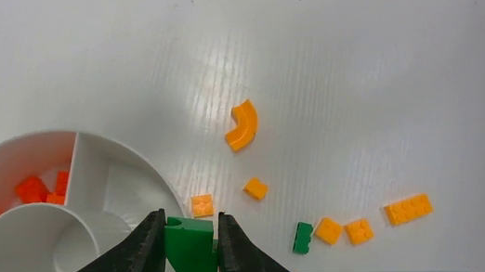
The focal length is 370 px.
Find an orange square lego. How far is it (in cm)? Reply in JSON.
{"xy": [328, 232], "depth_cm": 28.1}
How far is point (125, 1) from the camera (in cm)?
31.6
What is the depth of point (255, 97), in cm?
30.4
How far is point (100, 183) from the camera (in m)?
0.257
